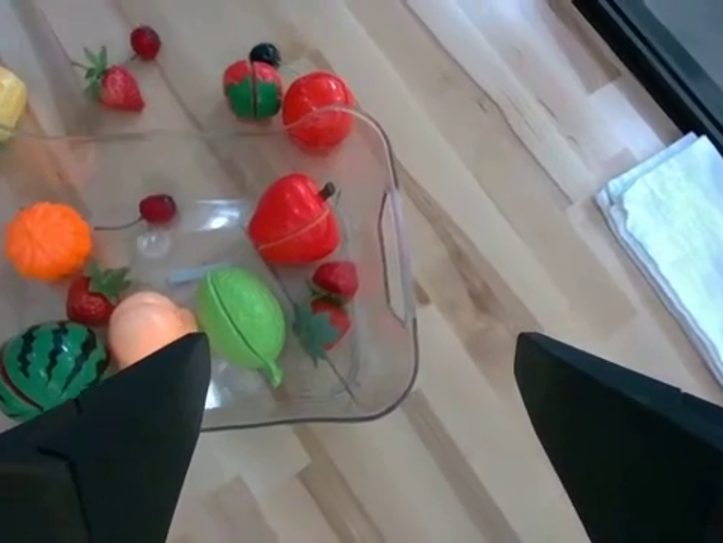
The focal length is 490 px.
object width the red pepper:
5.7 centimetres
the red pepper at pixel (295, 219) distance from the striped watermelon at pixel (44, 370):
16.5 centimetres
the red pepper distance from lens:
30.8 centimetres
closer to camera (the cherry vs the striped watermelon):
the striped watermelon
